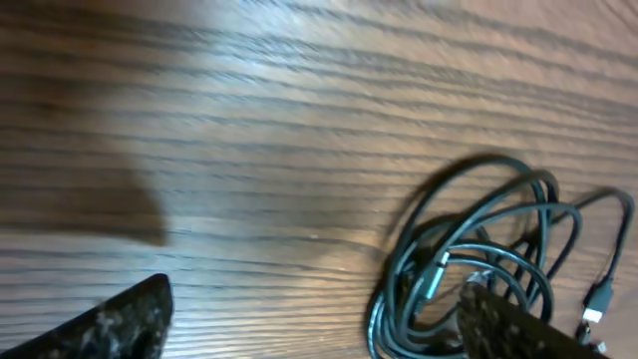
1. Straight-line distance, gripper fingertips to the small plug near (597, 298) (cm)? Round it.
Roughly 32 cm.
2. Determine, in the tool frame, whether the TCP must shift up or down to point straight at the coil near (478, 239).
Down.
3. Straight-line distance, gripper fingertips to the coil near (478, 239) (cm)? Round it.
Roughly 11 cm.
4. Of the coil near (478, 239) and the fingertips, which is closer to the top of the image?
The coil near (478, 239).
